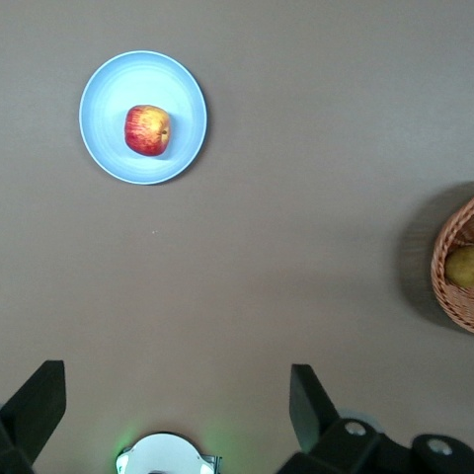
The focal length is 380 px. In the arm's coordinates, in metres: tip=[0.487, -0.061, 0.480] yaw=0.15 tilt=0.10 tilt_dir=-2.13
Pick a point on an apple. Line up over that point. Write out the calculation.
Apple: at (147, 122)
Where the gripper would land: (215, 231)
Error right in the picture ≈ -0.091 m
Error up in the picture ≈ 0.166 m
Picture right, in the arm's axes = (cos(yaw), sin(yaw)) = (cos(0.15), sin(0.15)) = (0.989, 0.149)
Picture up, in the arm's axes = (-sin(yaw), cos(yaw)) = (-0.149, 0.989)
Move = error right · picture right + error up · picture up = -0.091 · (0.989, 0.149) + 0.166 · (-0.149, 0.989) = (-0.115, 0.151) m
Target = tip + move = (0.487, -0.061) + (-0.115, 0.151) = (0.372, 0.090) m
Distance to move = √((-0.115)² + 0.151²) = 0.190 m
Lined up before the move (within 0.02 m)? 0.190 ≥ 0.02, so no
